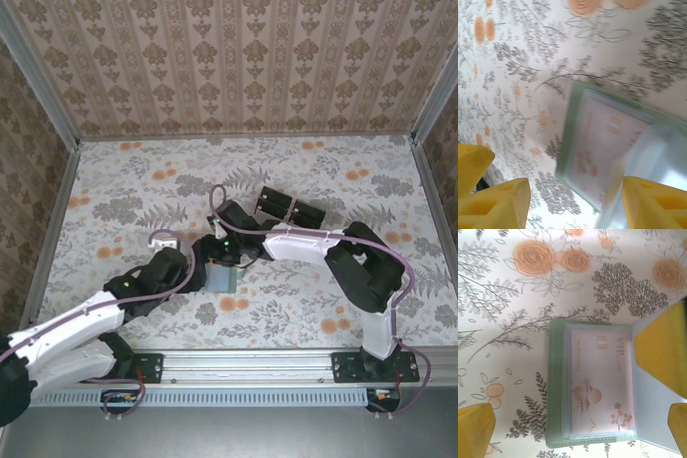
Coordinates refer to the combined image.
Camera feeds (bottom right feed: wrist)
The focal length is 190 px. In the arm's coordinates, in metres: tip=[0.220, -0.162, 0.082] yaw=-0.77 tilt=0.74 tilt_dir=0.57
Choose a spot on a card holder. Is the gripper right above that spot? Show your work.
Card holder: at (556, 384)
Spot straight below the gripper: (571, 403)
Gap right in the picture ≈ -0.013 m
Gap up in the picture ≈ 0.015 m
Picture right, in the arm's axes = (cos(yaw), sin(yaw)) = (cos(-0.77), sin(-0.77)) = (0.718, -0.696)
Picture up, in the arm's axes = (-sin(yaw), cos(yaw)) = (0.696, 0.718)
Move = gap right × picture right + gap up × picture up = -0.013 × (0.718, -0.696) + 0.015 × (0.696, 0.718) = (0.001, 0.020) m
Target = tip + move = (0.220, -0.162) + (0.001, 0.020) = (0.221, -0.142) m
Distance to move = √(0.001² + 0.020²) = 0.02002 m
Lined up (within 0.02 m)? 0.02002 ≥ 0.02, so no
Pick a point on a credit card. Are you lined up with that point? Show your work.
Credit card: at (598, 374)
Spot straight below the gripper: (571, 403)
Gap right in the picture ≈ 0.022 m
Gap up in the picture ≈ 0.023 m
Picture right, in the arm's axes = (cos(yaw), sin(yaw)) = (cos(-0.77), sin(-0.77)) = (0.718, -0.696)
Picture up, in the arm's axes = (-sin(yaw), cos(yaw)) = (0.696, 0.718)
Move = gap right × picture right + gap up × picture up = 0.022 × (0.718, -0.696) + 0.023 × (0.696, 0.718) = (0.032, 0.001) m
Target = tip + move = (0.220, -0.162) + (0.032, 0.001) = (0.252, -0.161) m
Distance to move = √(0.032² + 0.001²) = 0.032 m
Lined up (within 0.02 m)? 0.032 ≥ 0.02, so no
